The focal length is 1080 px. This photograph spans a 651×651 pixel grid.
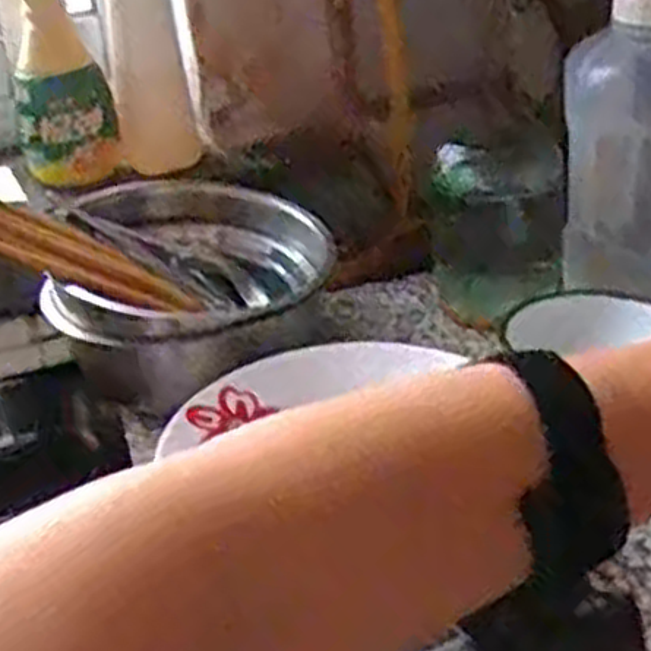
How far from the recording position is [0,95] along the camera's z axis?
86.3 cm

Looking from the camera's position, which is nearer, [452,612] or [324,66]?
[452,612]

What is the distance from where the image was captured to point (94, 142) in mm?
799

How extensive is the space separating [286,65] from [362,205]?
0.13 m

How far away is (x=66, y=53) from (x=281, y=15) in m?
0.18

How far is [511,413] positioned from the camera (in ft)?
0.99

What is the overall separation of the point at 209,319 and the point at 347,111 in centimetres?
31.1

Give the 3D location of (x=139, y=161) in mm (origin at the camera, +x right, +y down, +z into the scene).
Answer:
(-145, -127, 832)

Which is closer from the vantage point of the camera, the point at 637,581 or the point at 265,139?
the point at 637,581

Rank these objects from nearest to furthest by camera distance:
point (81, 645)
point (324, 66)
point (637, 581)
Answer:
point (81, 645) < point (637, 581) < point (324, 66)

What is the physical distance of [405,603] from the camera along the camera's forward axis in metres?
0.29

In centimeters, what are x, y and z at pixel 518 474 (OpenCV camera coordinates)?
(5.3, 4.1, 30.3)

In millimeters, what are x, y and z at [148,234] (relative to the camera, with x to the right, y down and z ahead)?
(-122, -63, 739)

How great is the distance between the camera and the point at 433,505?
29.1cm

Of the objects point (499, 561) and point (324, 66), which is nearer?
point (499, 561)

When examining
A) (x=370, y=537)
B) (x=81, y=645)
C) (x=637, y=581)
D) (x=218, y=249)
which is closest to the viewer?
(x=81, y=645)

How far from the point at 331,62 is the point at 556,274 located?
0.26m

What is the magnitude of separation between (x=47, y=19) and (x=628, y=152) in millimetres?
399

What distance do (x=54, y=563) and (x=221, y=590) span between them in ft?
0.13

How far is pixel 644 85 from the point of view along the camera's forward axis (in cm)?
68.3

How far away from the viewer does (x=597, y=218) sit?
2.357 ft

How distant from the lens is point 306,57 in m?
0.86

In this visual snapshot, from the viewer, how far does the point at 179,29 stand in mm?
825
